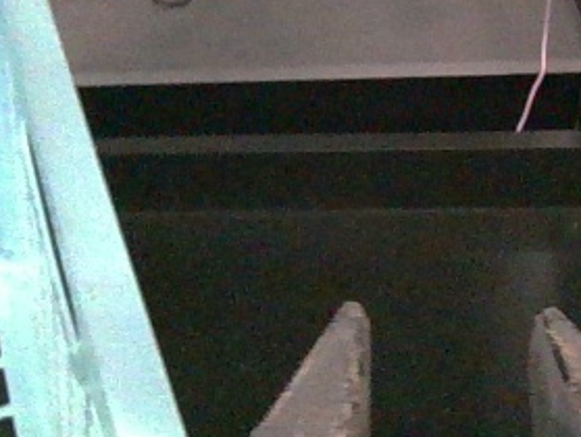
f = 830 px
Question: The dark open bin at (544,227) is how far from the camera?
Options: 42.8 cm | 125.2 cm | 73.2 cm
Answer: 73.2 cm

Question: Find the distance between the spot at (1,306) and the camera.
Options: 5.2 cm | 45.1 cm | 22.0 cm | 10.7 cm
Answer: 45.1 cm

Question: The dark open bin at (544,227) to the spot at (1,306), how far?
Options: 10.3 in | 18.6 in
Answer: 18.6 in

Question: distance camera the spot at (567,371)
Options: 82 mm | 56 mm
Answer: 82 mm

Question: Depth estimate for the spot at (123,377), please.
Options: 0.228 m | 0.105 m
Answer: 0.228 m

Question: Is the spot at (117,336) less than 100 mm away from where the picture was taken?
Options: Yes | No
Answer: No

